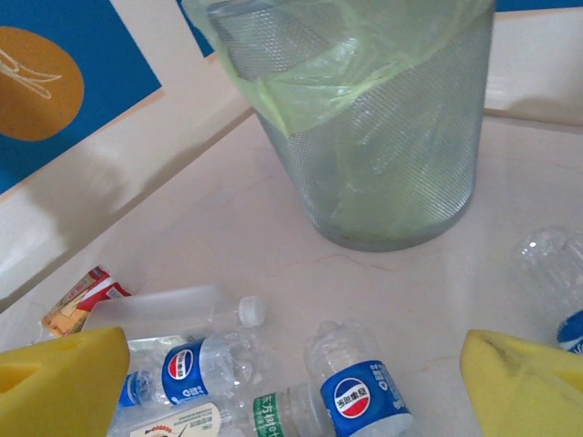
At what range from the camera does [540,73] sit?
0.458m

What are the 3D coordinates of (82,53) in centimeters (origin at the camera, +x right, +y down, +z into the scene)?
(-33.5, -26.7, 57.2)

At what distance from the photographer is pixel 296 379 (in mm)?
334

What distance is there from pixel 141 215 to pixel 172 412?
0.411 metres

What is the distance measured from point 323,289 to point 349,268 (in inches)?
1.49

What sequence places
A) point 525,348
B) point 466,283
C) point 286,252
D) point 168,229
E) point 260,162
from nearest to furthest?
point 525,348
point 466,283
point 286,252
point 168,229
point 260,162

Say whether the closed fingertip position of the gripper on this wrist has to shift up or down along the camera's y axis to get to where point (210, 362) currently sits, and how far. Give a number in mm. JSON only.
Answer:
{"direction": "down", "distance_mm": 91}

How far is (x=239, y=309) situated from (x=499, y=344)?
1.011 ft

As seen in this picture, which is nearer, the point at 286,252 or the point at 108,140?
the point at 286,252

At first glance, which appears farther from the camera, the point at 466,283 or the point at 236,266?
the point at 236,266

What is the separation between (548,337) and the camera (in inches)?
11.43

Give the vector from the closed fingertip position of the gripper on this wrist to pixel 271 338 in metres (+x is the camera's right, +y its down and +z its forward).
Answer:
(-0.020, 0.091, 0.279)

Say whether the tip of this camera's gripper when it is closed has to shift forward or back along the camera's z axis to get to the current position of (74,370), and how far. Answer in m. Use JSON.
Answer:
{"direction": "back", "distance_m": 0.021}

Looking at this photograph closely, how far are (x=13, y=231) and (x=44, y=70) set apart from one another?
268mm

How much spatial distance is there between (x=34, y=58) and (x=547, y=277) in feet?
2.297

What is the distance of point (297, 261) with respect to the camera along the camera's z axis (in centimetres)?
43.5

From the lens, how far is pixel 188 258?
19.94 inches

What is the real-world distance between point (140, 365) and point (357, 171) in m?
0.284

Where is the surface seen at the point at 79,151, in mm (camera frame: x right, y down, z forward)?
(-367, -117, 620)

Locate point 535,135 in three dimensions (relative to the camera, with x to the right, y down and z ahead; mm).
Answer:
(313, -106, 452)

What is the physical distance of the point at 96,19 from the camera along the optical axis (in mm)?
569

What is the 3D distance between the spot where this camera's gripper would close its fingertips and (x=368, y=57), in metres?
0.194

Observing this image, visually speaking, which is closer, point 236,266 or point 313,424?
point 313,424

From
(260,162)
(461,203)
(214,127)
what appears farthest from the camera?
(214,127)

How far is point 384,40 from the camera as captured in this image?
0.216m

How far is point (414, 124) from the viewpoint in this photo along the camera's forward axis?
0.277 meters

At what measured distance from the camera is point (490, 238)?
37.1 cm
